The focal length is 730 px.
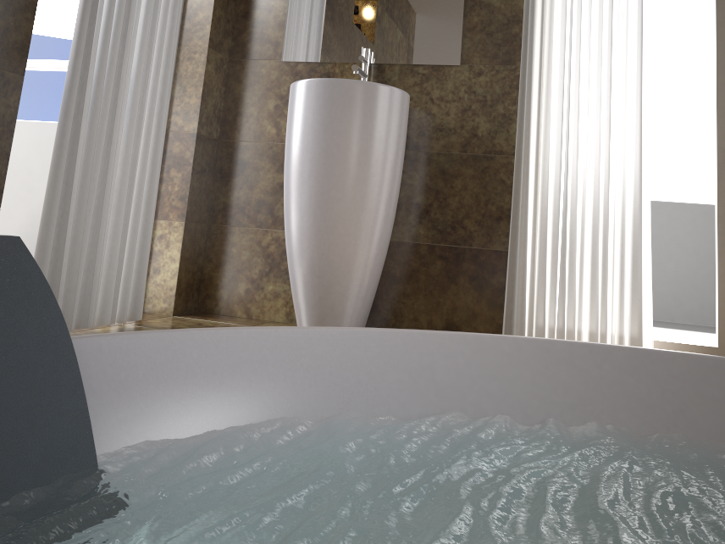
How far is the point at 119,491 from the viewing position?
830mm

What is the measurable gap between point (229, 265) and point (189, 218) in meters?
0.27

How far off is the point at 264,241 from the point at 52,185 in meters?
1.10

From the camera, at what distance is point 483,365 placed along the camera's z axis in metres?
1.39

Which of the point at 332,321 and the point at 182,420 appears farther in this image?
the point at 332,321

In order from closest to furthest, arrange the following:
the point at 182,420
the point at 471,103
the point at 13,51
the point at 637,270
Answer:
the point at 182,420
the point at 13,51
the point at 637,270
the point at 471,103

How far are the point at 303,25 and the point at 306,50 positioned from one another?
0.36ft

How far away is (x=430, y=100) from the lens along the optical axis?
286 centimetres

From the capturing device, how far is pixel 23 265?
0.93 meters

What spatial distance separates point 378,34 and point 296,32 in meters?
0.37

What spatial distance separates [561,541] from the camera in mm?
837

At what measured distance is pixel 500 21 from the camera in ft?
9.12

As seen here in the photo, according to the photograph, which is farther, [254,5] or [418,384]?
[254,5]

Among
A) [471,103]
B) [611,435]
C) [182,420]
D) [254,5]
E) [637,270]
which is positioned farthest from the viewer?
[254,5]

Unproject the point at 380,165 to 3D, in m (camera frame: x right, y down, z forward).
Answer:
(0.06, -0.37, 2.57)

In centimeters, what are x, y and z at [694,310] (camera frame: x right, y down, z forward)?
(220, 24, 504)

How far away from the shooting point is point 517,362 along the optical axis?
1402mm

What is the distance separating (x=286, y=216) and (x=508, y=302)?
2.83 feet

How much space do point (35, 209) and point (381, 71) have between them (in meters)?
1.50

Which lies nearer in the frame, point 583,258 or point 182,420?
point 182,420

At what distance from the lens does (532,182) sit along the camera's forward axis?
2.74 meters

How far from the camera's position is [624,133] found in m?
2.64

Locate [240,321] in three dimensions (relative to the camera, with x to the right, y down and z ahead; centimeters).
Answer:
(-47, 18, 297)
